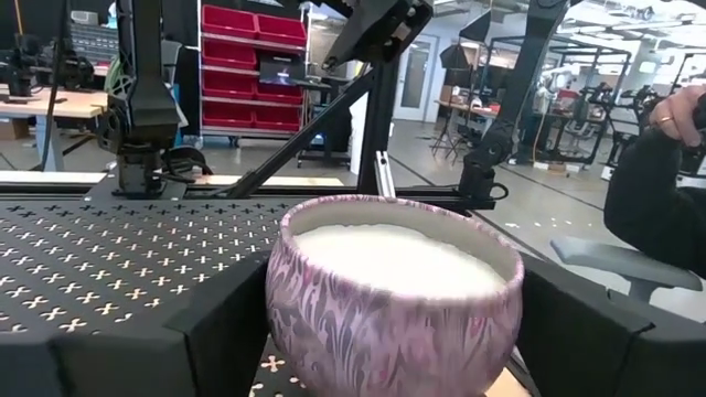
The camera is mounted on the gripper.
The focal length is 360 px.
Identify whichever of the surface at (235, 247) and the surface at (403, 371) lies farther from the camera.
The surface at (235, 247).

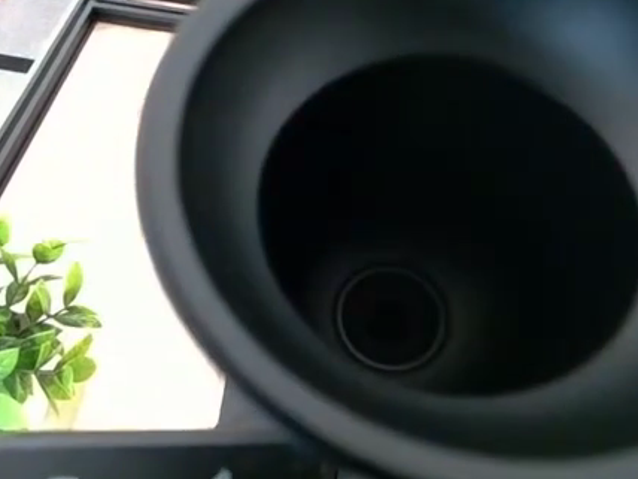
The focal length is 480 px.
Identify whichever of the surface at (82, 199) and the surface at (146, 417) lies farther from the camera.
The surface at (82, 199).

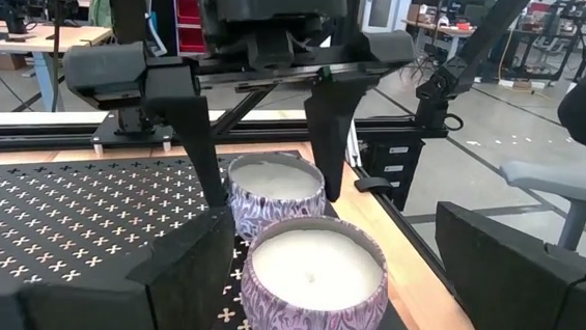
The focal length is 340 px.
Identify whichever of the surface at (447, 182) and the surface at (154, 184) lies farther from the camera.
The surface at (447, 182).

